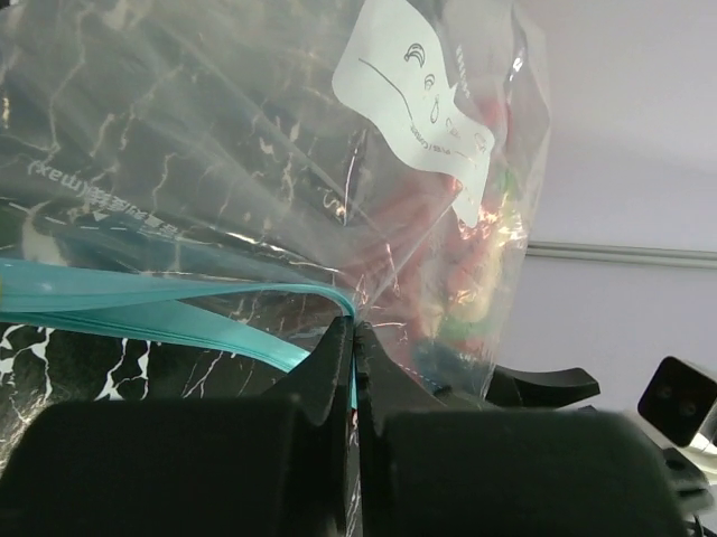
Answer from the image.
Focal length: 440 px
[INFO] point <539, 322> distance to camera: 93.0 cm
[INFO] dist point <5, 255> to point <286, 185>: 17.2 cm
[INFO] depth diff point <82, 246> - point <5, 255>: 2.5 cm
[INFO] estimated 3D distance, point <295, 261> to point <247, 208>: 5.5 cm
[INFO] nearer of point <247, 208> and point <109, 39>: point <109, 39>
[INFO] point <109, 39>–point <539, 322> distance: 91.4 cm
